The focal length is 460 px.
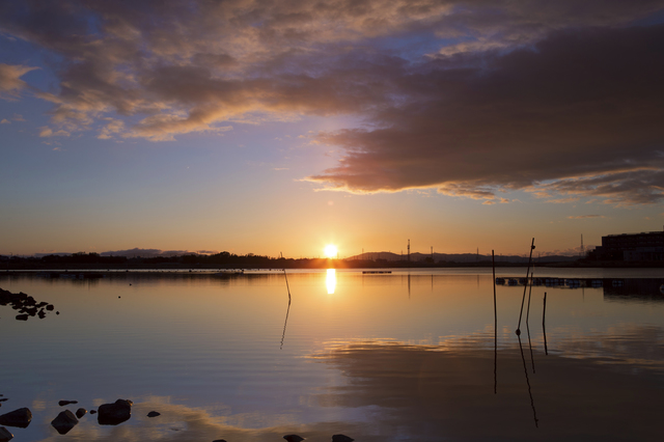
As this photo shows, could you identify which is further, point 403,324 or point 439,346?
point 403,324

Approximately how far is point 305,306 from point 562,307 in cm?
2929

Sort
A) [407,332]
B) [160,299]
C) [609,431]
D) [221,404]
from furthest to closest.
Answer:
1. [160,299]
2. [407,332]
3. [221,404]
4. [609,431]

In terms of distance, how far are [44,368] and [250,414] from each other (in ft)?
45.3

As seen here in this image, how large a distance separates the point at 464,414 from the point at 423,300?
4806cm

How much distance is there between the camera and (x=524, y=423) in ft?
48.3

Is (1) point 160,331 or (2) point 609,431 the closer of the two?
(2) point 609,431

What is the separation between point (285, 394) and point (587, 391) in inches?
468

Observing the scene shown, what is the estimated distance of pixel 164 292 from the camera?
257 feet

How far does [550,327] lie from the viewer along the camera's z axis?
37.1 metres

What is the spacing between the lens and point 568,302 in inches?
2293

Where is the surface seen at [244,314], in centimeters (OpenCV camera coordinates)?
(-873, 935, 4588)

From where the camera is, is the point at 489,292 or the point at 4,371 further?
the point at 489,292

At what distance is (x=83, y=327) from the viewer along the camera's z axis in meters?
37.8

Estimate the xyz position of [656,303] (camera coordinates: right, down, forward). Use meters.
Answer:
(38.47, 9.79, 54.69)

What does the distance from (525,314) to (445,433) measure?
117 feet

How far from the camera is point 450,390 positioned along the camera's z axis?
18.3 metres

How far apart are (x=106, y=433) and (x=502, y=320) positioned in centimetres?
3549

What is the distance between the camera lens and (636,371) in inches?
835

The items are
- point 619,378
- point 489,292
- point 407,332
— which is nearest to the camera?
point 619,378

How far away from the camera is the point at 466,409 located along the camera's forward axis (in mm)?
16094

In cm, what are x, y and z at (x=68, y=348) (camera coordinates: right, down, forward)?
(-1642, 793, 2877)

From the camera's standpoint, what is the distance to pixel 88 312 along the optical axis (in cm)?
4844
